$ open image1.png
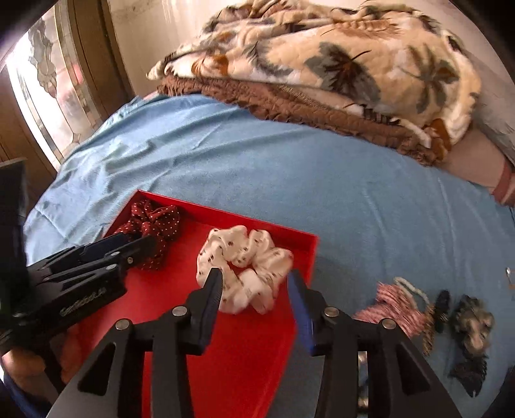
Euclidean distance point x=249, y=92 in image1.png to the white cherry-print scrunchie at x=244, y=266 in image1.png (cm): 38
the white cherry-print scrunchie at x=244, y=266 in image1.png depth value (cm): 18
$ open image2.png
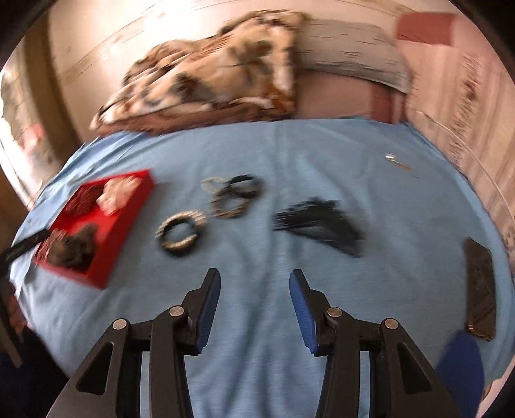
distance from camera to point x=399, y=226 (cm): 22
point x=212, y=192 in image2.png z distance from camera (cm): 31
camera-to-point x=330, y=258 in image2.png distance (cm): 21
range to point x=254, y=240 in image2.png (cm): 24
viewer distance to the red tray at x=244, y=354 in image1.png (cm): 15
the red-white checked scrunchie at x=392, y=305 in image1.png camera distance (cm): 14
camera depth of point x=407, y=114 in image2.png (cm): 42
